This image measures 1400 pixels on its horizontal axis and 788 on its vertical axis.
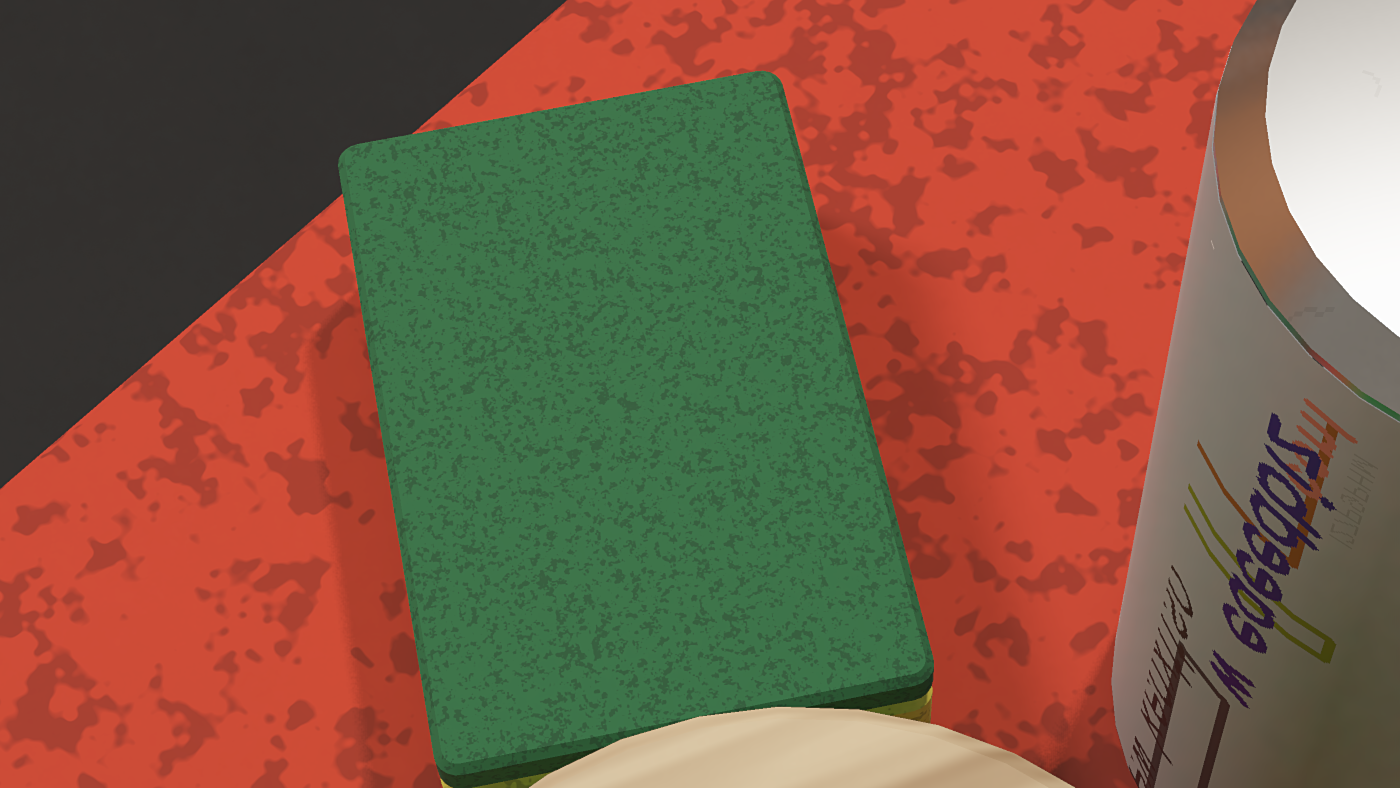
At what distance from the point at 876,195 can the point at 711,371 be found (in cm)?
5.8

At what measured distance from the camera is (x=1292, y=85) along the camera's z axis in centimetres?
25.6

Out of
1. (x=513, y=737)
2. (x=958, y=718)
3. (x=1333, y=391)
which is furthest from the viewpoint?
(x=958, y=718)

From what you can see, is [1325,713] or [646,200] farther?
[646,200]

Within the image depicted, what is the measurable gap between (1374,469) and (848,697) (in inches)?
3.66

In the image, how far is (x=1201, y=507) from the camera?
288 mm

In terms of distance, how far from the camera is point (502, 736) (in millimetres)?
329

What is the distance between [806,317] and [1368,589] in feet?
0.341

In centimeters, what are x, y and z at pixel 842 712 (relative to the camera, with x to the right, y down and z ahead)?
(1.2, 2.8, 25.2)

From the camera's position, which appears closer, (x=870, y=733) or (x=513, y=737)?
(x=870, y=733)

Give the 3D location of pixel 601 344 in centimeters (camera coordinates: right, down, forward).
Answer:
(-1.2, -0.6, 35.5)

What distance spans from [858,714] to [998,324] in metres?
0.144

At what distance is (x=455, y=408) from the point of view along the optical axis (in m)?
0.351

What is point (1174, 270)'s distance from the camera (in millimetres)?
392

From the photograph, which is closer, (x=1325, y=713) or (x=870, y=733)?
(x=870, y=733)

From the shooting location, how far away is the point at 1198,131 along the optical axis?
403 millimetres

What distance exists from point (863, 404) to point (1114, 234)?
0.062 meters

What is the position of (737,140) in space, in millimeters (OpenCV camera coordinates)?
(5, -32, 370)

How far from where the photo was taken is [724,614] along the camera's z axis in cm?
33.6

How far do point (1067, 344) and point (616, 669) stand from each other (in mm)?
88

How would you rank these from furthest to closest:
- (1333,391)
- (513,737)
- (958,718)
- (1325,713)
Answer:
(958,718)
(513,737)
(1325,713)
(1333,391)

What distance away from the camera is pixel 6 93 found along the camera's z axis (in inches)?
55.98

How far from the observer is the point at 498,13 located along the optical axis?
4.706ft
